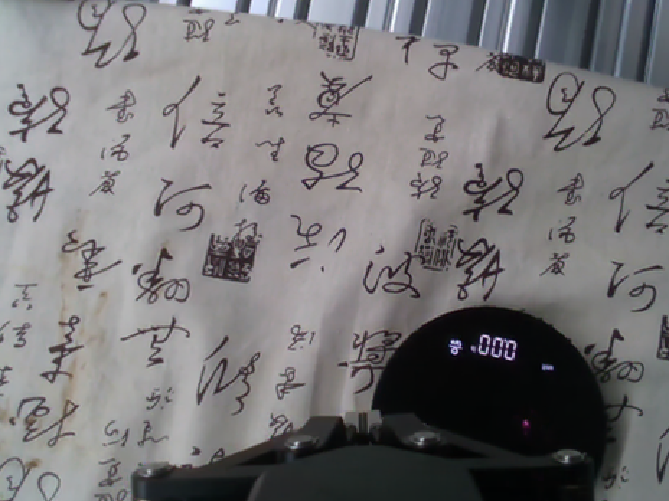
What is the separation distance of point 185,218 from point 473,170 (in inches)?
7.57

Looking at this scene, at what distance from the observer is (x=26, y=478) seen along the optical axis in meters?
0.43

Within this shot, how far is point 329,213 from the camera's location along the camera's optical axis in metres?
0.43

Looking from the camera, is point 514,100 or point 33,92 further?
point 33,92

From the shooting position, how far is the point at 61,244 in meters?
0.44

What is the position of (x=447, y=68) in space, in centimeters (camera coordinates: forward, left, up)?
(42.1, -7.4, 11.9)

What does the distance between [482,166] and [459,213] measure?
0.03 metres

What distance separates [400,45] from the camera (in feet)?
1.39

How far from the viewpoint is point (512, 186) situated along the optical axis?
1.386ft

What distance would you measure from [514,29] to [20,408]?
1.354 ft

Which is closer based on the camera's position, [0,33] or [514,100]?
[514,100]

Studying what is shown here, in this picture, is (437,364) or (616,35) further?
(616,35)

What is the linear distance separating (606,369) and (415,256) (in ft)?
0.48

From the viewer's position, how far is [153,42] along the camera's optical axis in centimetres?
44.0

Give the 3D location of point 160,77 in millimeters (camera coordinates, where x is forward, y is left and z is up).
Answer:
(441, 115, 116)

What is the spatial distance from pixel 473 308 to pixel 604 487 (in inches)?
5.77

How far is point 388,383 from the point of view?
40.6 cm

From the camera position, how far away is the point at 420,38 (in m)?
0.42

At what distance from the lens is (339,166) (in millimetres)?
435

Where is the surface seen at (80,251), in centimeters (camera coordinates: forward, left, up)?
(43.9, 16.6, 0.0)

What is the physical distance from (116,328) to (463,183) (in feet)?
0.80
